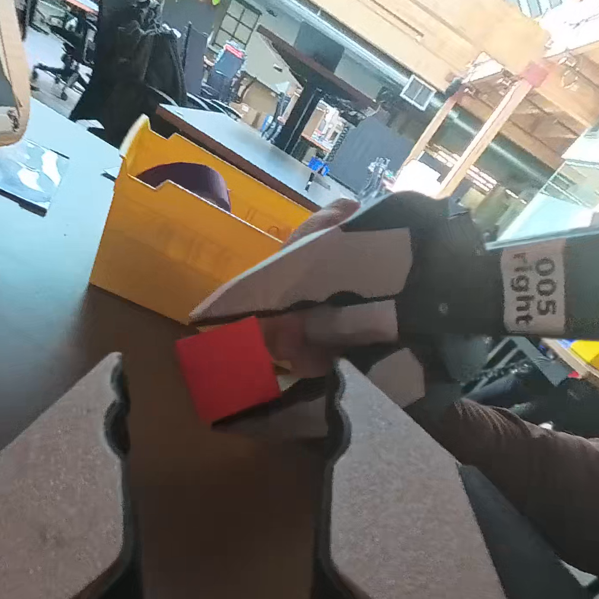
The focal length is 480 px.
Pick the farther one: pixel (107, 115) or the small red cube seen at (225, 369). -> Pixel (107, 115).
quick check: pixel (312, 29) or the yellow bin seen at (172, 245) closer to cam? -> The yellow bin seen at (172, 245).
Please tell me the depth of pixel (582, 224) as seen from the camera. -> 565.4 cm.
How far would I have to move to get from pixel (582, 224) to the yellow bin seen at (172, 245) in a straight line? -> 605.0 cm.
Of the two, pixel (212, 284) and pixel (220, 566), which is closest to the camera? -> Pixel (220, 566).
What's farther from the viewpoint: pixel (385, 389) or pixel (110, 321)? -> Pixel (110, 321).
